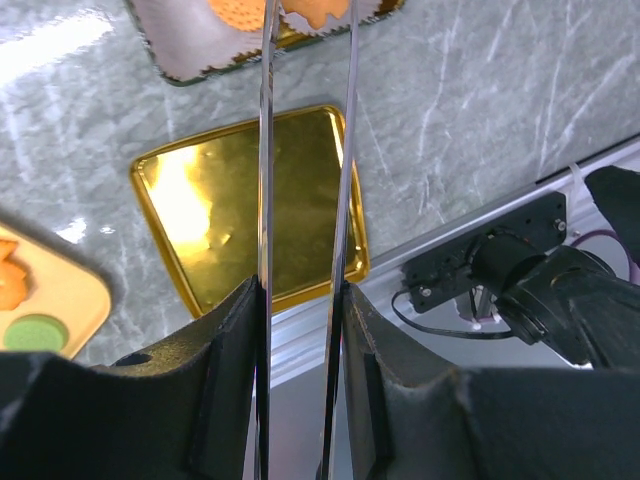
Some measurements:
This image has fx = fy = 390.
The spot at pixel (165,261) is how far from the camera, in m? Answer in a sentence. From where the picture was taken, the spot at pixel (165,261) is about 0.330 m away.
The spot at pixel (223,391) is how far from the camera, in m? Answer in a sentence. From where the picture was taken, the spot at pixel (223,391) is about 0.085 m away.
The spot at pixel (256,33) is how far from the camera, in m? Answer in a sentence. From where the picture was taken, the spot at pixel (256,33) is about 0.272 m away.
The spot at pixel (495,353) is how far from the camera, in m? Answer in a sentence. From where the picture was taken, the spot at pixel (495,353) is about 0.512 m away.
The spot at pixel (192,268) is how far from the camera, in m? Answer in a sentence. From where the picture was taken, the spot at pixel (192,268) is about 0.351 m away.
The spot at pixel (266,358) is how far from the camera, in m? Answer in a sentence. From where the picture was taken, the spot at pixel (266,358) is about 0.132 m away.
